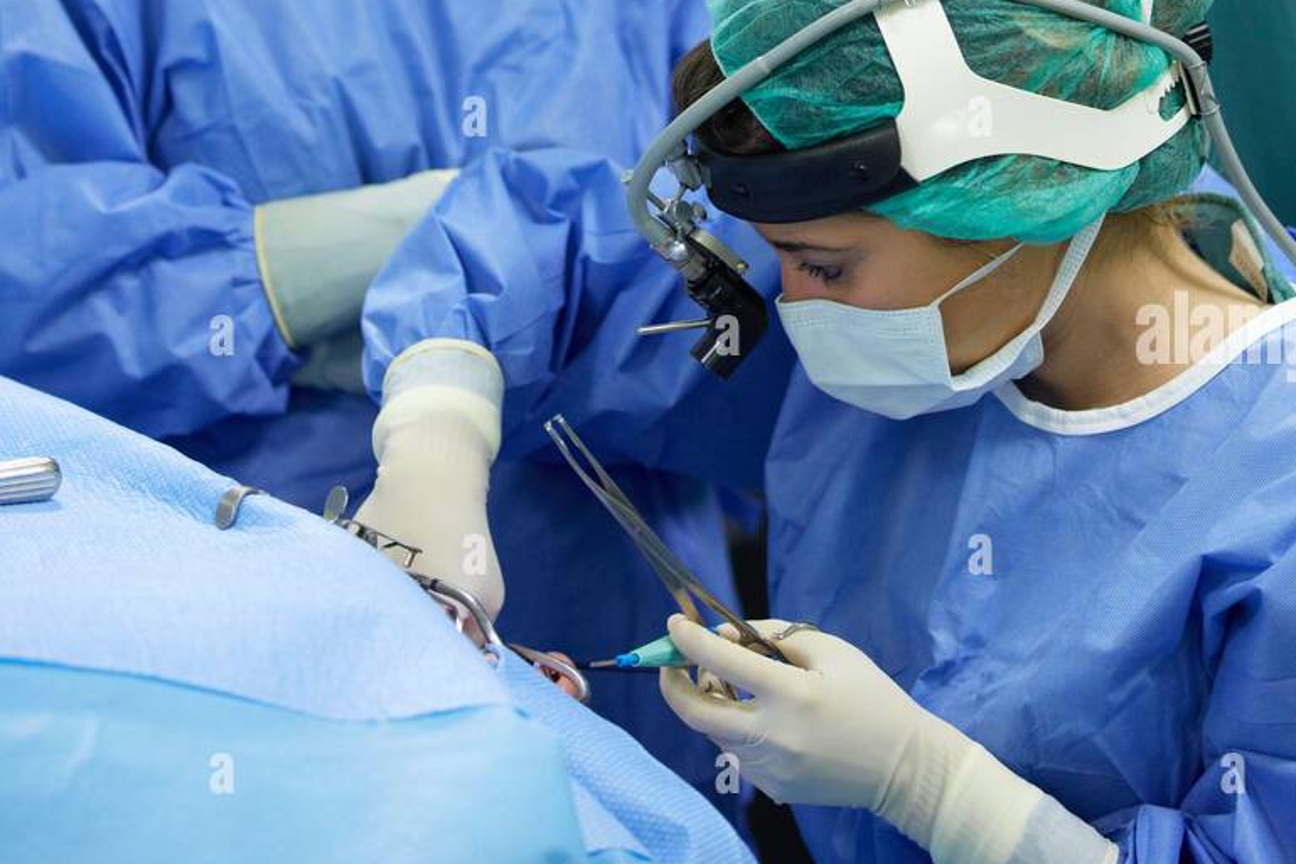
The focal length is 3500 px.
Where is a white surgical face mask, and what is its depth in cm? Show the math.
Pixel: (917, 344)
Edge pixels: (806, 369), (1062, 302)
Span in the image = sqrt((1062 - 806)**2 + (369 - 302)**2) = 265 px
Physical span ~ 12.5 cm
Distance = focal length * physical span / span in the image = 3500 * 12.5 / 265 = 165.1 cm
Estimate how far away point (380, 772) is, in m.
1.385
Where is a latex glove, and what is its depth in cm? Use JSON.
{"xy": [888, 768], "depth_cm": 157.6}
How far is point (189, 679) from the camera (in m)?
1.412
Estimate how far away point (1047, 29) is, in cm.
158.3
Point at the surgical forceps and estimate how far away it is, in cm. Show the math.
Pixel: (659, 549)
Edge pixels: (545, 426), (787, 664)
Span in the image = sqrt((787 - 545)**2 + (664 - 426)**2) = 339 px
Physical span ~ 16.1 cm
Distance = focal length * physical span / span in the image = 3500 * 16.1 / 339 = 166.2 cm
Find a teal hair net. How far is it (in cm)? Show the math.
Pixel: (986, 36)
Edge pixels: (710, 16), (1165, 54)
Span in the image = sqrt((1165 - 710)**2 + (54 - 16)**2) = 457 px
Physical span ~ 20.8 cm
Distance = focal length * physical span / span in the image = 3500 * 20.8 / 457 = 159.3 cm
